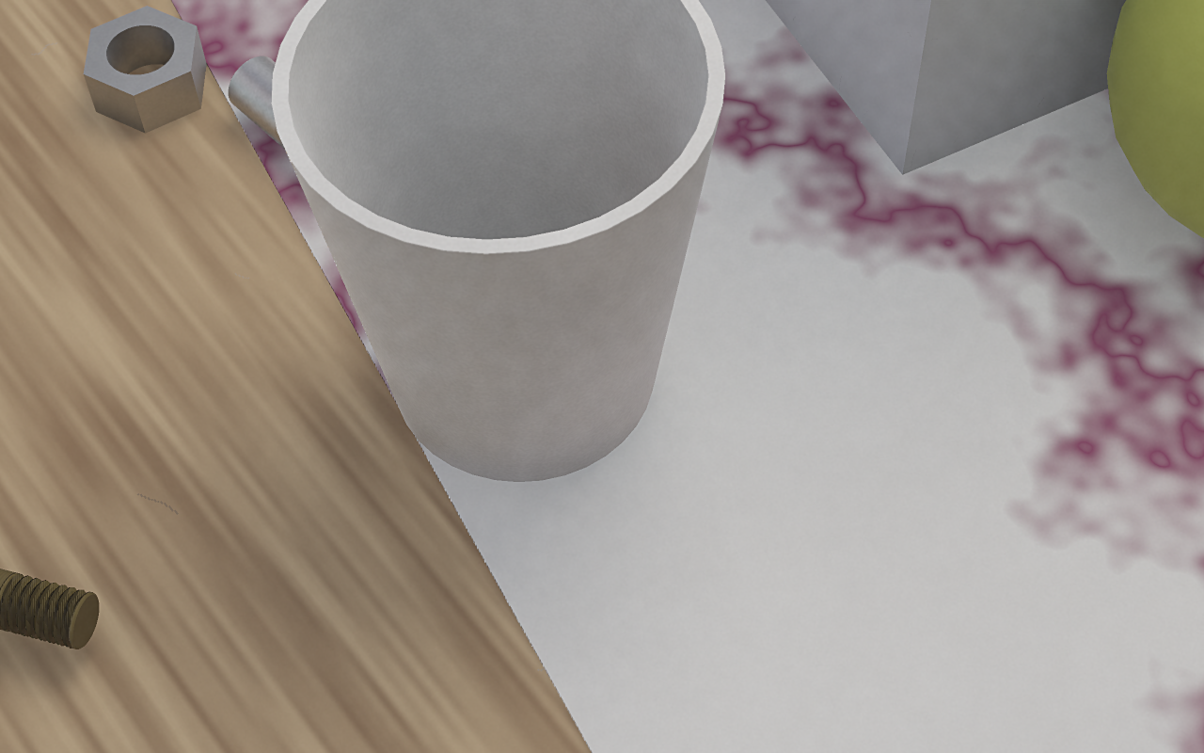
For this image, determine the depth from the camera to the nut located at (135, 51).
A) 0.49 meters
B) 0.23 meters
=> A)
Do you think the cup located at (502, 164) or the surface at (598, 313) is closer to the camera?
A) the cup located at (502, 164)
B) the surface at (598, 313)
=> B)
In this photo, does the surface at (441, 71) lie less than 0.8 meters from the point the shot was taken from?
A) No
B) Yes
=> B)
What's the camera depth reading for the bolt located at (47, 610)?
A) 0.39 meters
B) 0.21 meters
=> A)
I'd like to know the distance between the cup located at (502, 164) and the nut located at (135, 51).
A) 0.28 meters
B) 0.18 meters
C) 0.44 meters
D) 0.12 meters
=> D)
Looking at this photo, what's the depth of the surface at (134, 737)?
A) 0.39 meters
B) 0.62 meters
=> A)
